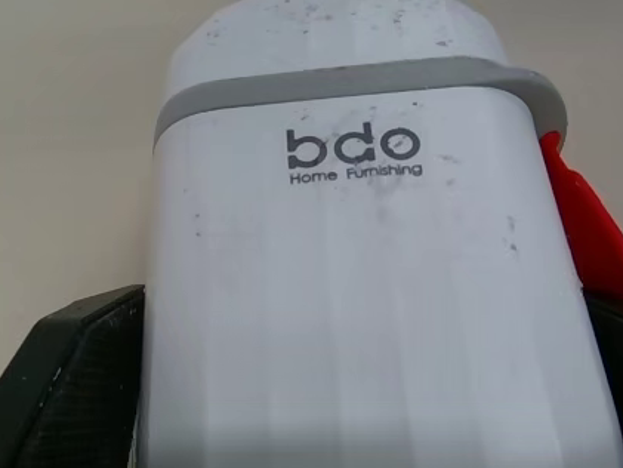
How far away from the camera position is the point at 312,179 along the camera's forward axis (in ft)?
0.28

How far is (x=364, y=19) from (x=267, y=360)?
0.206 ft

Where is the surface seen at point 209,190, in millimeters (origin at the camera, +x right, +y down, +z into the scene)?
(-15, -6, 86)

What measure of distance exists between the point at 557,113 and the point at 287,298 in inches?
2.27

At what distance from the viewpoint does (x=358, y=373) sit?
6.8 cm

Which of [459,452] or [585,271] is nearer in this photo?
[459,452]

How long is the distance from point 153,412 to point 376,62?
0.206 feet

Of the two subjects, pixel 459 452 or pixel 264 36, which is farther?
pixel 264 36

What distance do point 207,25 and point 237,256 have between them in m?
0.05

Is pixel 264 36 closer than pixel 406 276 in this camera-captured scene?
No

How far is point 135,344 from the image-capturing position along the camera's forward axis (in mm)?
88

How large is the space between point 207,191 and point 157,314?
19 millimetres

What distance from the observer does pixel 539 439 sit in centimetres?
6.5

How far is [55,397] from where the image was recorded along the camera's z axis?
64mm

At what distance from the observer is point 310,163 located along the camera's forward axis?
0.281ft

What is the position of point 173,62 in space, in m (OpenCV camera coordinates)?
(-0.025, -0.031, 0.108)

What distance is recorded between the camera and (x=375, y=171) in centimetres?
8.4

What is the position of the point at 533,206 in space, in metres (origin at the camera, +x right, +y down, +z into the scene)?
(0.031, -0.004, 0.082)

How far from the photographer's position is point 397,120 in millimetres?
89

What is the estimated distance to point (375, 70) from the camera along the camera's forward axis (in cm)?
9.4
